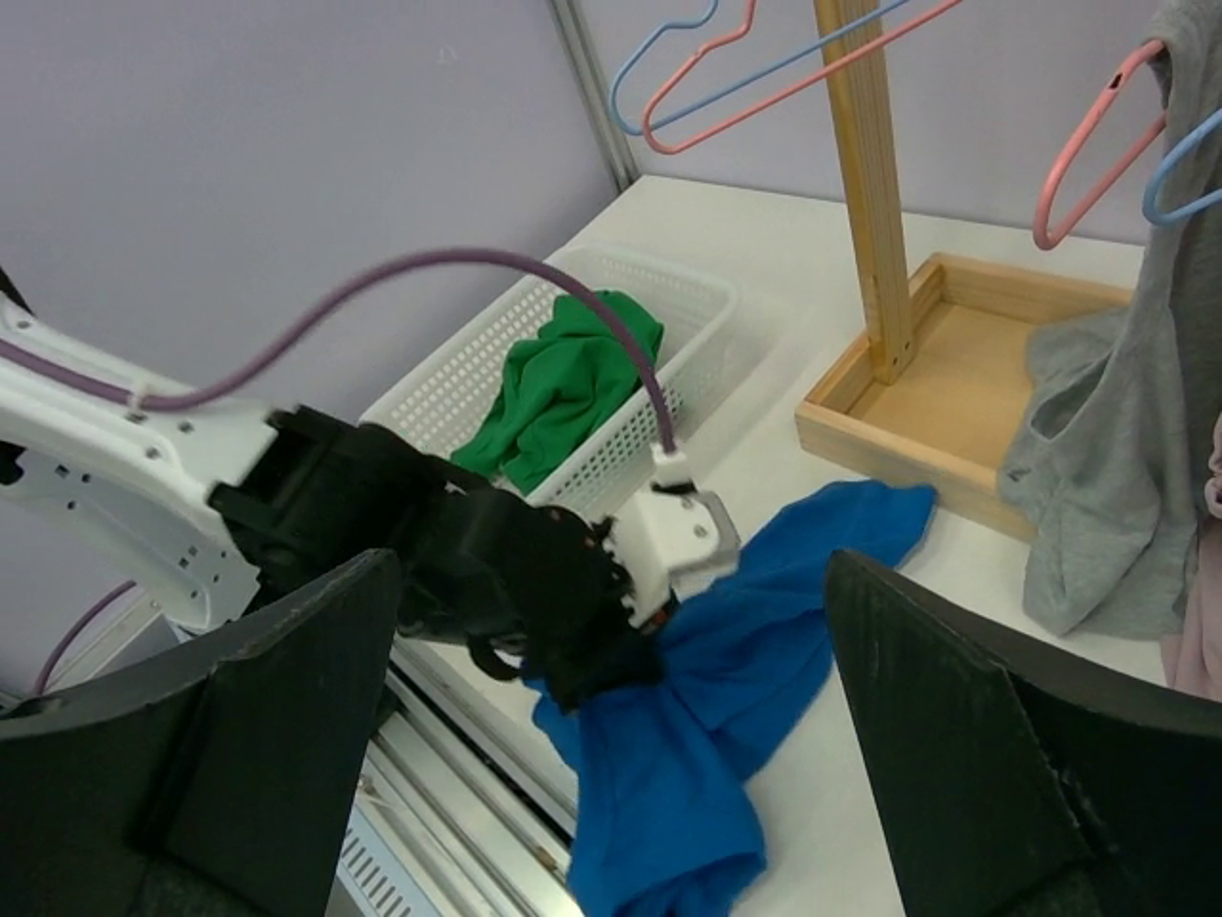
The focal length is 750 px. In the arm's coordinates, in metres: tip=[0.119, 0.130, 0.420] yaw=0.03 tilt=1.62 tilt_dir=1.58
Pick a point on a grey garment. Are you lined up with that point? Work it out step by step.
Grey garment: pixel (1104, 467)
Going straight down, the gripper lands: below the picture
Error right in the picture ~ 0.203 m
Error up in the picture ~ 0.200 m
Picture right, in the arm's axes = (cos(yaw), sin(yaw)) = (cos(0.03), sin(0.03)) = (1.000, 0.030)
Picture up, in the arm's axes = (-sin(yaw), cos(yaw)) = (-0.030, 1.000)
Move = error right * picture right + error up * picture up = 0.203 * (1.000, 0.030) + 0.200 * (-0.030, 1.000) = (0.197, 0.206) m
New position = tip + move = (0.119, 0.130) + (0.197, 0.206) = (0.316, 0.336) m
Distance to move = sqrt(0.197**2 + 0.206**2) = 0.285 m
Lined up (within 0.02 m)? 0.285 >= 0.02, so no
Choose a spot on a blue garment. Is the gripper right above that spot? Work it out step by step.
Blue garment: pixel (669, 841)
Going straight down, the gripper lands: below the picture
Error right in the picture ~ -0.090 m
Error up in the picture ~ 0.059 m
Picture right, in the arm's axes = (cos(yaw), sin(yaw)) = (cos(0.03), sin(0.03)) = (1.000, 0.030)
Picture up, in the arm's axes = (-sin(yaw), cos(yaw)) = (-0.030, 1.000)
Move = error right * picture right + error up * picture up = -0.090 * (1.000, 0.030) + 0.059 * (-0.030, 1.000) = (-0.092, 0.056) m
New position = tip + move = (0.119, 0.130) + (-0.092, 0.056) = (0.027, 0.186) m
Distance to move = sqrt((-0.092)**2 + 0.056**2) = 0.108 m
Lined up (within 0.02 m)? 0.108 >= 0.02, so no
